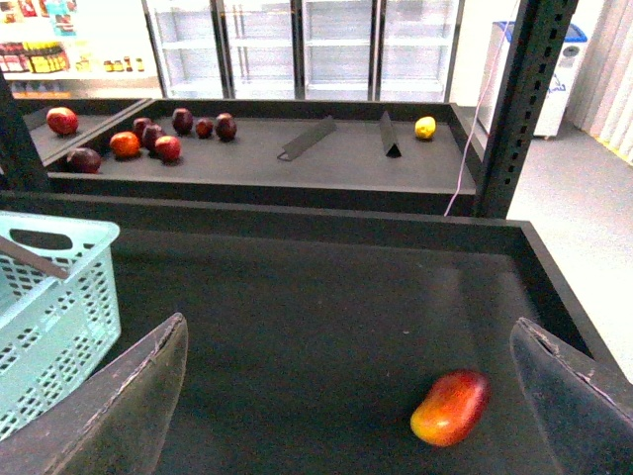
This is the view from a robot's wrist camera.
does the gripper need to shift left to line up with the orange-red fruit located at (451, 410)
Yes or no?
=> no
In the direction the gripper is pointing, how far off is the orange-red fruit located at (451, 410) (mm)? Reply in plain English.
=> The approach depth from the fingertips to the orange-red fruit located at (451, 410) is about 218 millimeters.
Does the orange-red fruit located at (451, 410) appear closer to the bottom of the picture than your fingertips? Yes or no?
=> Yes.
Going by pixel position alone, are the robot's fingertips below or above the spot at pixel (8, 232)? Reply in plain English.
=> The robot's fingertips appear below the spot at pixel (8, 232) in the picture.
